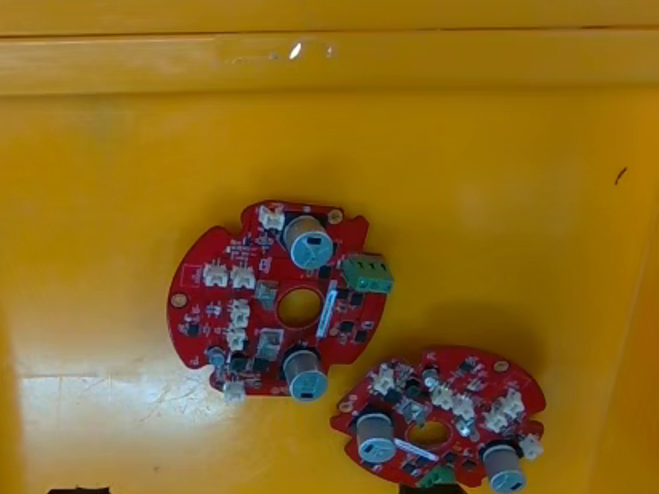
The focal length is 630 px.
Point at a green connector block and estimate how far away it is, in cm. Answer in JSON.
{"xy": [362, 274], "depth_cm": 24.7}
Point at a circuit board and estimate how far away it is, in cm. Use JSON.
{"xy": [226, 301], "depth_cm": 25.1}
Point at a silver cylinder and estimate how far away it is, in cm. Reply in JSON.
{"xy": [303, 373], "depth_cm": 25.6}
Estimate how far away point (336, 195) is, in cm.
25.0
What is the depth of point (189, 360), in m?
0.26
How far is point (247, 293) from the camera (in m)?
0.25
